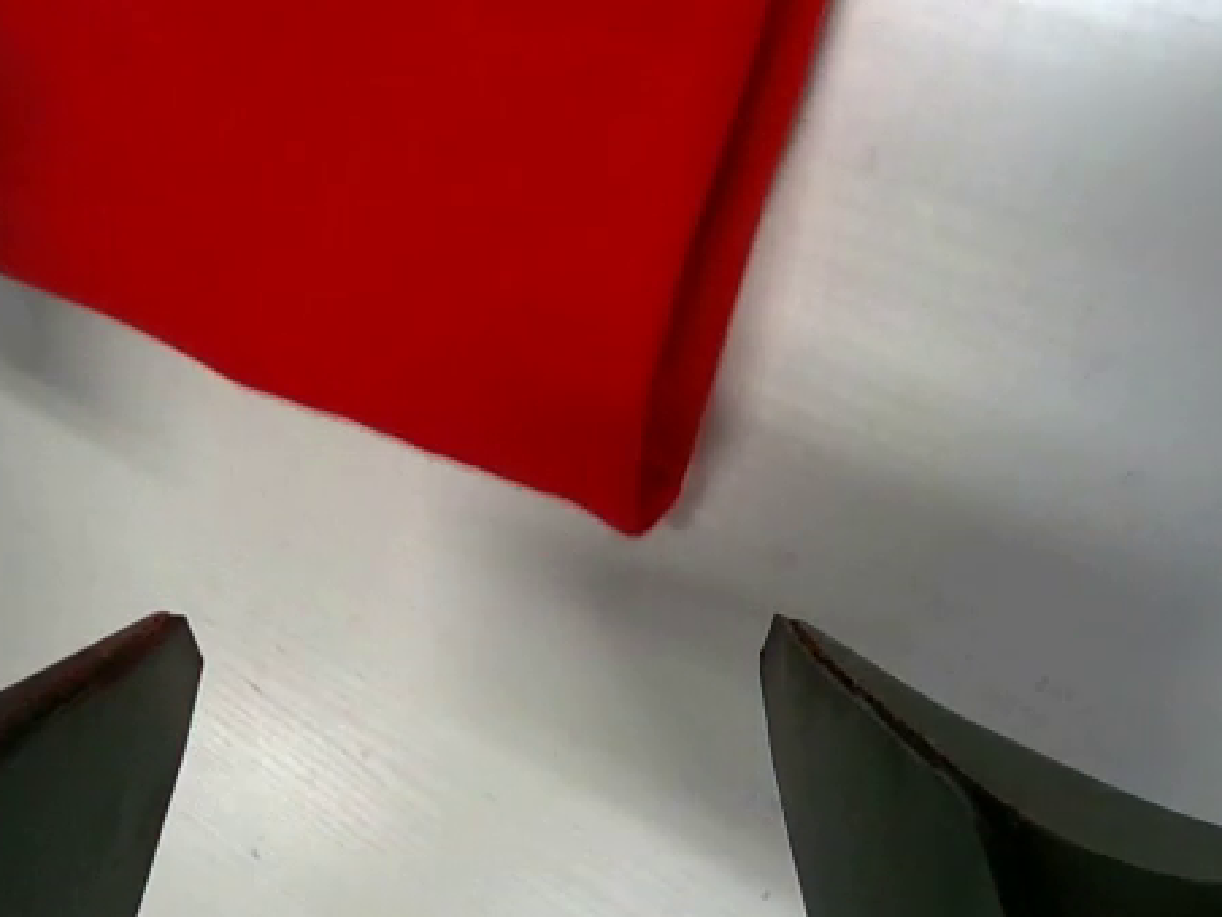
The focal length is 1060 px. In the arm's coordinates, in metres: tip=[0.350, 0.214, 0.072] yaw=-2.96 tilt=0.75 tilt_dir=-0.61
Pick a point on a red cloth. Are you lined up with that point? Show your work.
Red cloth: at (409, 136)
Going straight down, the gripper lands at: (639, 533)
Gap right in the picture ≈ -0.046 m
Gap up in the picture ≈ 0.065 m
Picture right, in the arm's axes = (cos(yaw), sin(yaw)) = (cos(-2.96), sin(-2.96)) = (-0.984, -0.181)
Picture up, in the arm's axes = (-sin(yaw), cos(yaw)) = (0.181, -0.984)
Move = gap right × picture right + gap up × picture up = -0.046 × (-0.984, -0.181) + 0.065 × (0.181, -0.984) = (0.057, -0.056) m
Target = tip + move = (0.350, 0.214) + (0.057, -0.056) = (0.407, 0.158) m
Distance to move = √(0.057² + (-0.056)²) = 0.080 m
Lined up (within 0.02 m)? 0.080 ≥ 0.02, so no
